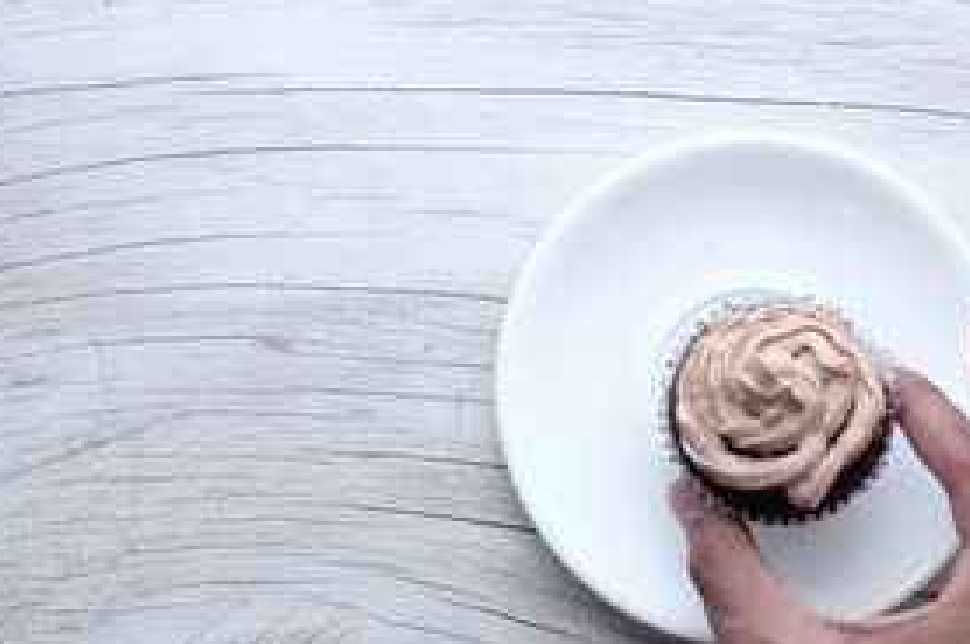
closest to cam between the spot at pixel (492, 232) and the cupcake seen at (779, 411)?
the cupcake seen at (779, 411)
the camera and the spot at pixel (145, 106) less than 0.4m apart?
no
Range to the cupcake wrapper seen at (744, 498)? Roughly is fine.
about 0.60m
From the camera, how far is the spot at pixel (313, 572)? Roughly is fine.
about 0.66m
